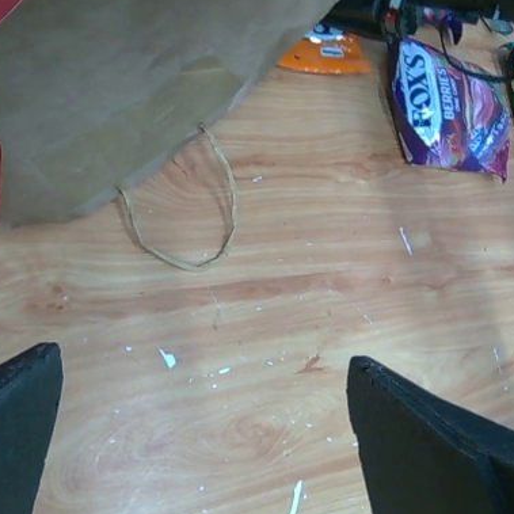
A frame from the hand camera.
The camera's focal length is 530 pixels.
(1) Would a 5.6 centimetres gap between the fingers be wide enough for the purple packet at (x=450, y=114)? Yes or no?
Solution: no
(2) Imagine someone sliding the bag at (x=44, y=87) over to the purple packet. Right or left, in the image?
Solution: right
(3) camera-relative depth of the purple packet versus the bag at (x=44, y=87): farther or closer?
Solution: farther
